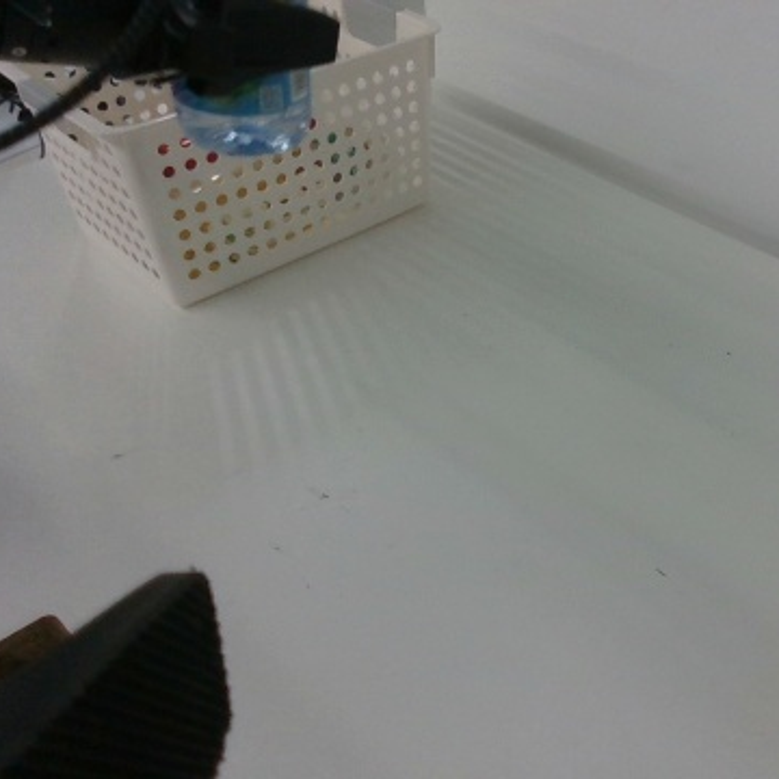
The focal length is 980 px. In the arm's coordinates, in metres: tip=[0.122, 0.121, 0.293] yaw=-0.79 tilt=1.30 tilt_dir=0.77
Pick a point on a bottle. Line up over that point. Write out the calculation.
Bottle: at (249, 109)
Spot straight below the gripper: below the image
Offset right in the image ≈ -0.140 m
Offset up in the image ≈ 0.364 m
Image right, in the arm's axes = (cos(yaw), sin(yaw)) = (cos(-0.79), sin(-0.79)) = (0.704, -0.710)
Image up, in the arm's axes = (-sin(yaw), cos(yaw)) = (0.710, 0.704)
Move = offset right * image right + offset up * image up = -0.140 * (0.704, -0.710) + 0.364 * (0.710, 0.704) = (0.160, 0.356) m
New position = tip + move = (0.122, 0.121) + (0.160, 0.356) = (0.282, 0.477) m
Distance to move = sqrt(0.160^2 + 0.356^2) = 0.390 m
Lined up before moving (within 0.02 m)? 0.390 >= 0.02, so no
